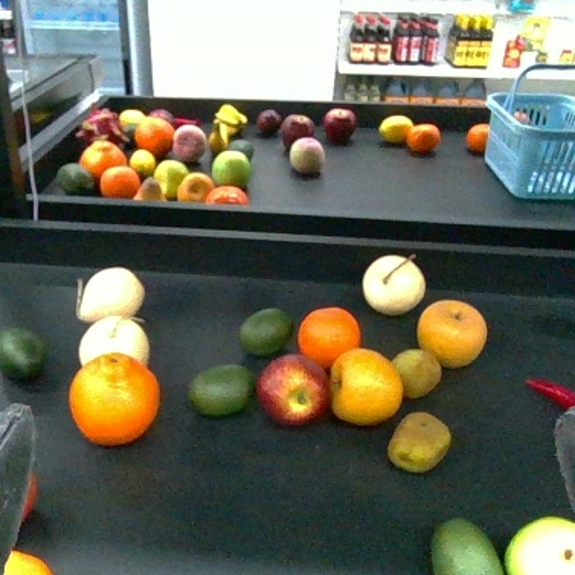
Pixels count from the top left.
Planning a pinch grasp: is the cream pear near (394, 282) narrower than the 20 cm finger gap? yep
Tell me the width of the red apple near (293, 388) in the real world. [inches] 3.1 in, roughly.
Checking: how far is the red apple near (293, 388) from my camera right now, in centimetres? Depth: 67.0 cm.
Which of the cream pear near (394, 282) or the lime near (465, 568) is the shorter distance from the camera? Should be the lime.
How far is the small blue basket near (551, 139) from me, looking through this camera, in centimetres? 128.7 cm, roughly.
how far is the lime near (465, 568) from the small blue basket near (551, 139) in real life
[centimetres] It's about 107.7 cm.
